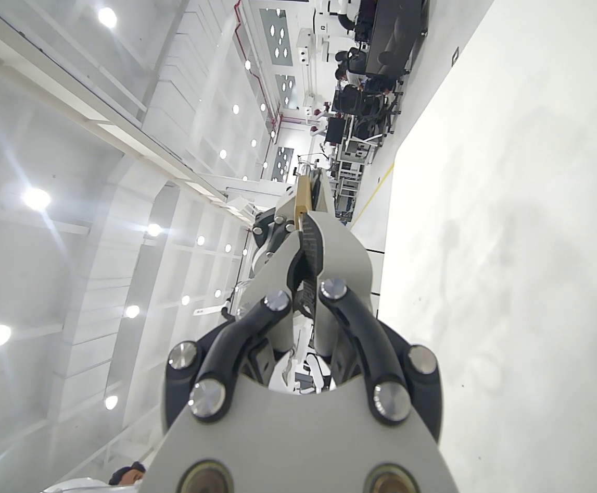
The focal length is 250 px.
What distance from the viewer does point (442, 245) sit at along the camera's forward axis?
0.324 m

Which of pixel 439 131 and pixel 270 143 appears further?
pixel 270 143

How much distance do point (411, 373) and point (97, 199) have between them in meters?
4.041

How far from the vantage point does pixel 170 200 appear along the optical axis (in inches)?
164.47

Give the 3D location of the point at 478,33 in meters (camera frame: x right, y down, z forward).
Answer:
(0.225, -0.263, 0.274)

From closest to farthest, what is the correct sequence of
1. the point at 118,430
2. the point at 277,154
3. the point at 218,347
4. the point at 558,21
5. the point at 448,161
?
the point at 218,347 < the point at 558,21 < the point at 448,161 < the point at 118,430 < the point at 277,154

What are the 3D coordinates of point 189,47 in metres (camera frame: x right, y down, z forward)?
(-1.680, -3.102, 3.518)

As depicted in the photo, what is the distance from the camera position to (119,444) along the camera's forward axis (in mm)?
3782

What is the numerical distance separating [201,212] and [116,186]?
191.8 cm

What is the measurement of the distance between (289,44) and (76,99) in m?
4.539

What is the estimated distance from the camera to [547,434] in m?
0.139

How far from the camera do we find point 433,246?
349mm

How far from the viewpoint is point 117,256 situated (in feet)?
10.898

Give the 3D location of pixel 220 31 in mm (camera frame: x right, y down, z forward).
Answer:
(-1365, -3817, 3992)

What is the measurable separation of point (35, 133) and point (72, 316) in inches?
85.16

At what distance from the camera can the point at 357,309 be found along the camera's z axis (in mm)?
81

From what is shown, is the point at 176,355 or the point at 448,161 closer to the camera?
the point at 176,355

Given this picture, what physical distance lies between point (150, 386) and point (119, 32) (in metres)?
5.410

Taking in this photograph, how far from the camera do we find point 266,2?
14.331ft

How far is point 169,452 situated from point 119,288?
424.6 cm

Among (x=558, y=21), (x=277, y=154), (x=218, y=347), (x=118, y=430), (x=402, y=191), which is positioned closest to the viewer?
(x=218, y=347)

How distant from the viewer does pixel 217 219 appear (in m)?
5.670

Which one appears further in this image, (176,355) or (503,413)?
(503,413)
